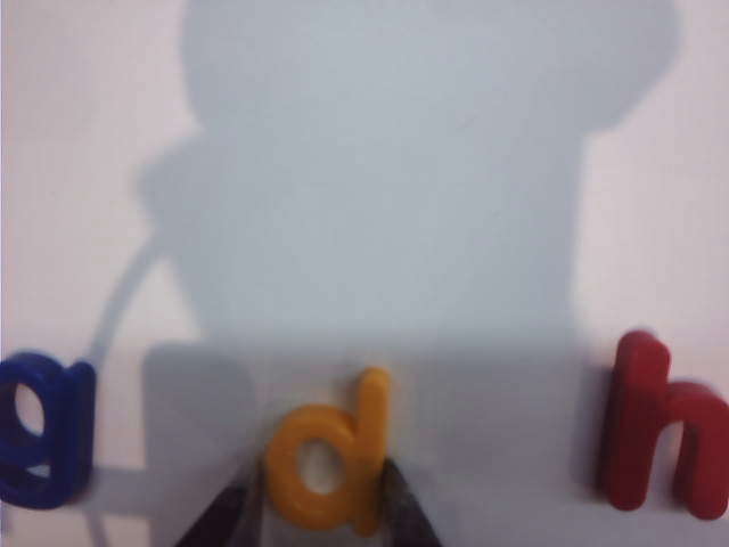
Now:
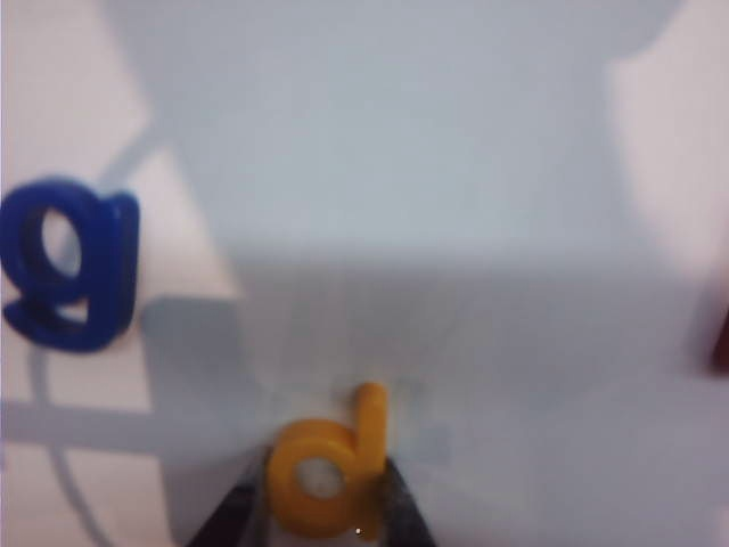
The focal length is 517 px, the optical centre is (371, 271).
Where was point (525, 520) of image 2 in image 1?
out of view
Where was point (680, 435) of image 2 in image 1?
out of view
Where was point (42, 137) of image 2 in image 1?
out of view
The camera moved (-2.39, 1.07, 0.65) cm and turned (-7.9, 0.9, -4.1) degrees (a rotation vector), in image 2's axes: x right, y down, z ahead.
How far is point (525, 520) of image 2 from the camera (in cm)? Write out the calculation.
In image 1: out of view, so can't triangulate
Depth by eye: about 10.0 cm
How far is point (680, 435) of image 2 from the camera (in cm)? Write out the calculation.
In image 1: out of view, so can't triangulate
Depth by eye: about 9.1 cm
